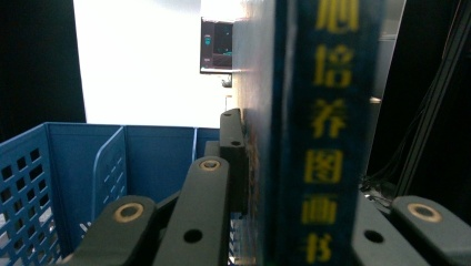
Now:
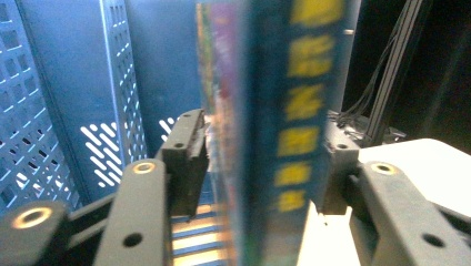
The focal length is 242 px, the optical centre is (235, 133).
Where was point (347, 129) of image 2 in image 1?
[372, 192]
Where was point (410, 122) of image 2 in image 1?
[442, 197]
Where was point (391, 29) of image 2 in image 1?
[418, 103]
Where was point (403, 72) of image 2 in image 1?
[432, 146]
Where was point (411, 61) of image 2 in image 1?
[440, 136]
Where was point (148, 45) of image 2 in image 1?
hidden
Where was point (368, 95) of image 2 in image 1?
[395, 163]
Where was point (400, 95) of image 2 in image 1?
[429, 168]
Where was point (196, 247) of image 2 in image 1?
out of view
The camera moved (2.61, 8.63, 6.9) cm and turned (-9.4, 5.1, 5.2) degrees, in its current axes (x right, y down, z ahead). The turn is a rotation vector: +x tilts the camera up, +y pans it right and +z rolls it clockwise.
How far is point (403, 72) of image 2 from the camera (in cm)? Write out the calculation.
Same point in image 1: (432, 146)
Lens distortion: small
With the camera's turn undone = (432, 146) rotated by (9.4, -5.1, -5.2) degrees = (399, 91)
Disparity in y = 91 − 72 = 19 px
Pixels from centre = 91 − 133 = -42 px
Depth = (focal length × move down − pixels from centre × move ahead) / disparity = (242 × 8.63 − (-42) × 6.9) / 19 = (2088.46 − (-289.8)) / 19 = 2378.26 / 19 = 125.2 cm
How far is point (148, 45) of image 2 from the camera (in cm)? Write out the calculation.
Same point in image 1: hidden, so can't triangulate
Depth ≈ 23.5 cm
